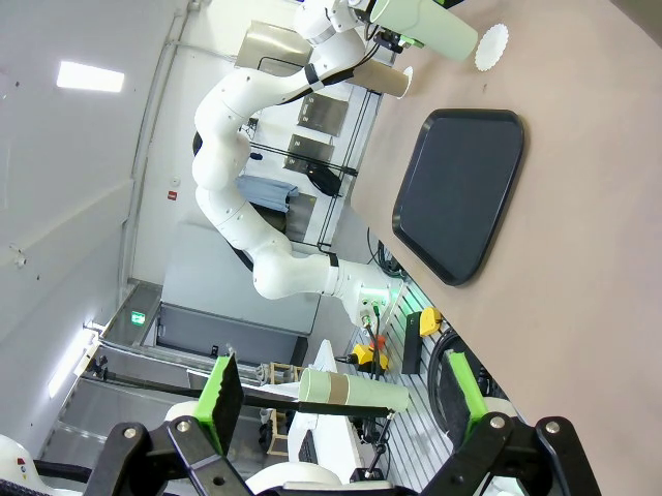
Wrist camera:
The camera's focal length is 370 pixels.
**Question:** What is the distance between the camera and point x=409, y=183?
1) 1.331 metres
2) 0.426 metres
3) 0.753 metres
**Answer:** 3

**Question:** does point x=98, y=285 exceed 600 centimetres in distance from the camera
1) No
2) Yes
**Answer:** 1

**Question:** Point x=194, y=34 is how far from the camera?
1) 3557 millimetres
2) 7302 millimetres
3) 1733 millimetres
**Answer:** 1

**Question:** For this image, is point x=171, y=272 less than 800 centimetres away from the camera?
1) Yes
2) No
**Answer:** 1

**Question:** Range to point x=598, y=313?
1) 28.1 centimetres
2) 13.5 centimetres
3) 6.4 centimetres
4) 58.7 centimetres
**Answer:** 1

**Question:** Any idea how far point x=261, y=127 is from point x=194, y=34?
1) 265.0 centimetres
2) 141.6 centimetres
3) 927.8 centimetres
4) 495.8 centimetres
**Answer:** 2

